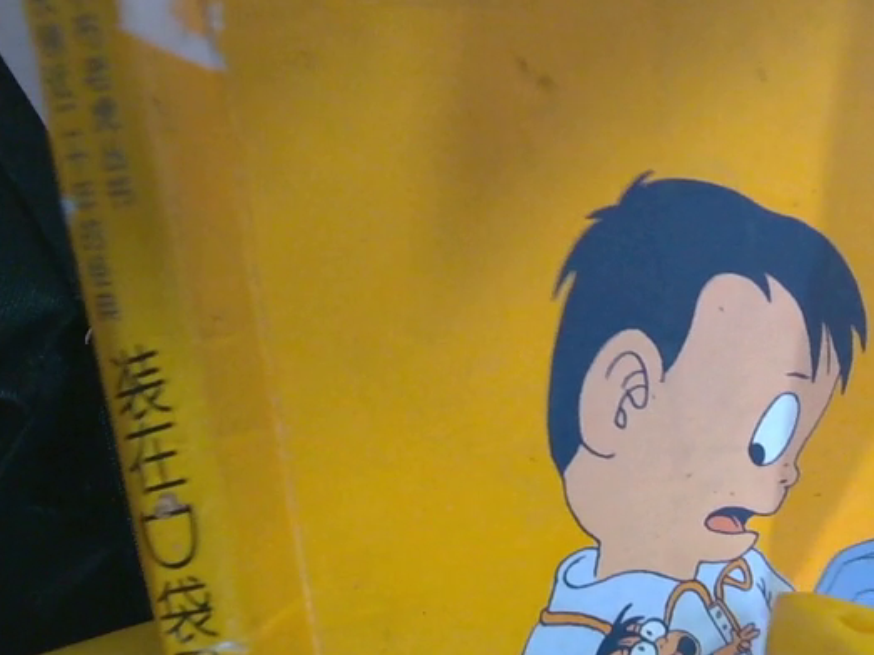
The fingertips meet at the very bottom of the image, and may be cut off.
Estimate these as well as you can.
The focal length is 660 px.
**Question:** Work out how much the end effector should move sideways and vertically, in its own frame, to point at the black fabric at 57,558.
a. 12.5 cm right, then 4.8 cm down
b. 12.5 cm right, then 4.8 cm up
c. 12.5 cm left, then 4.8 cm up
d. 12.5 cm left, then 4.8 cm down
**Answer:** d

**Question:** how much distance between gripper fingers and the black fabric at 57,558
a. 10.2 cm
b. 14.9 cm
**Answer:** b

